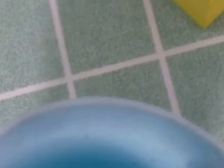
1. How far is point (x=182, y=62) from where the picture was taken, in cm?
Looks like 22.1 centimetres.
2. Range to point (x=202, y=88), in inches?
Point (x=202, y=88) sits about 8.5 inches away.
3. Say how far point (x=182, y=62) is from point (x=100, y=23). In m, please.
That's roughly 0.045 metres.
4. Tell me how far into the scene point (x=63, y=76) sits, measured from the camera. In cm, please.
23.0 centimetres.
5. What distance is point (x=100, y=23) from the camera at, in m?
Estimated at 0.233 metres.
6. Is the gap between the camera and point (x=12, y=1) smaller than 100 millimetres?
No
